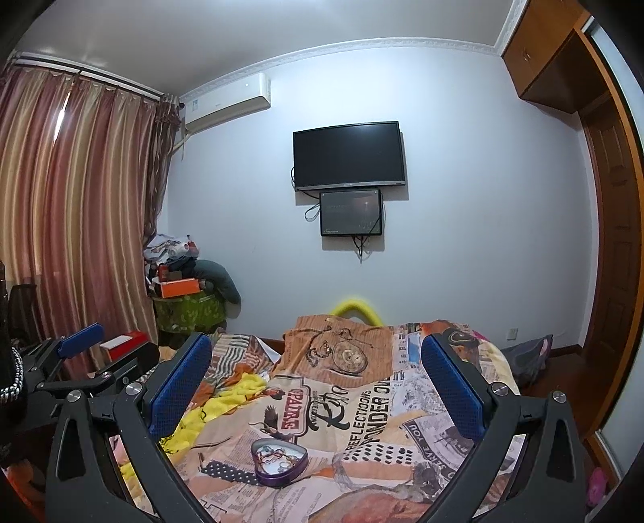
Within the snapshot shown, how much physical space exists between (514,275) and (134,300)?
110.28 inches

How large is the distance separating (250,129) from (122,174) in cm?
113.2

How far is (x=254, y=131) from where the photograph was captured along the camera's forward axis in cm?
175.3

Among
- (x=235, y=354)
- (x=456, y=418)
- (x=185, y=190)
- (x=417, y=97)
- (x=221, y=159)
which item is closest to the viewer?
(x=456, y=418)

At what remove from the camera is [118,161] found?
1414 millimetres

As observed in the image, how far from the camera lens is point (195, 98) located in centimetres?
182.8

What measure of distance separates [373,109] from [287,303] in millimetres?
1559

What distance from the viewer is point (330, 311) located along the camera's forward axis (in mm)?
1743

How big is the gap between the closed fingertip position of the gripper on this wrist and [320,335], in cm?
75.9

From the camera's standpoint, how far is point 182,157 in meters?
2.003

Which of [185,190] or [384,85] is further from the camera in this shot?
[185,190]

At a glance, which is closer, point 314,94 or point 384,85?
point 384,85

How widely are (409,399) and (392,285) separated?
3.828 feet

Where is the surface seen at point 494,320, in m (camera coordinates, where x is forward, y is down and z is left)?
(1.400, 0.383, -1.281)

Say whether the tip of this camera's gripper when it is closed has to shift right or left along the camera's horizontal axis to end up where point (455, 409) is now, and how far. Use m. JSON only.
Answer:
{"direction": "right", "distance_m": 0.061}

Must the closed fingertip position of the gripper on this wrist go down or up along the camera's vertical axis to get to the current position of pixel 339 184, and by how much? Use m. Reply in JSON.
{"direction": "up", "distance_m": 0.562}

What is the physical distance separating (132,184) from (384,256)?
2.059m

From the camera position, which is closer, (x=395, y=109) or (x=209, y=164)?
(x=395, y=109)

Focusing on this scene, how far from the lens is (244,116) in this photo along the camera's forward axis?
176.1 centimetres

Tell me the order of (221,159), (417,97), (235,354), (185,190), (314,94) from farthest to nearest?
(185,190) > (221,159) > (314,94) > (417,97) > (235,354)

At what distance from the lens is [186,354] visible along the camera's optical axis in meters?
0.100

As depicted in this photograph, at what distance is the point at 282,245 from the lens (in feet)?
5.883

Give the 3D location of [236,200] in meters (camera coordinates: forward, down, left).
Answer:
(1.863, -0.524, 0.609)

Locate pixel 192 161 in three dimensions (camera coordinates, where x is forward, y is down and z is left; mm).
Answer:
(1967, -974, 1119)

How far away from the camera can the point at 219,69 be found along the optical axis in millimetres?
1608

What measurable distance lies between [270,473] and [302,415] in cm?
19.3

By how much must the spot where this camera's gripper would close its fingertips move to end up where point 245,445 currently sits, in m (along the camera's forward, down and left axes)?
(0.253, 0.315, 0.134)
